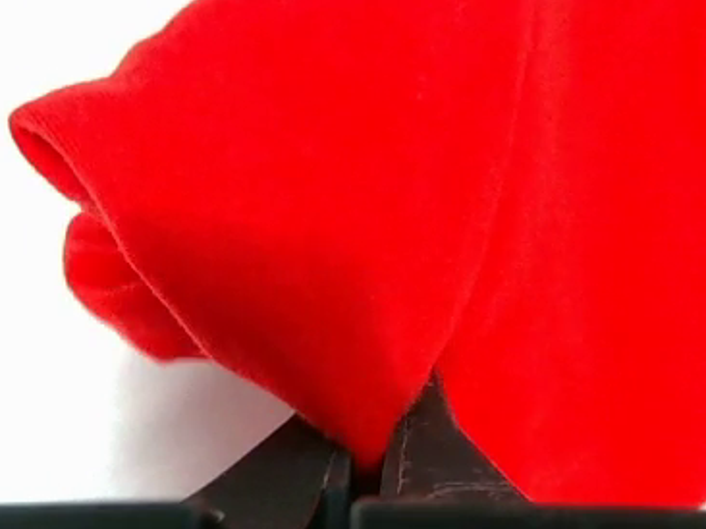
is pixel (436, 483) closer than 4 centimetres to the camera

no

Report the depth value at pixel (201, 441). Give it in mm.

232

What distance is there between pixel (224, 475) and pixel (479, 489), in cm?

3.0

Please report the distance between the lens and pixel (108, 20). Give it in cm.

23.0

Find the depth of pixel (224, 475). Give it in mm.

90

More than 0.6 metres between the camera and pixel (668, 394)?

no

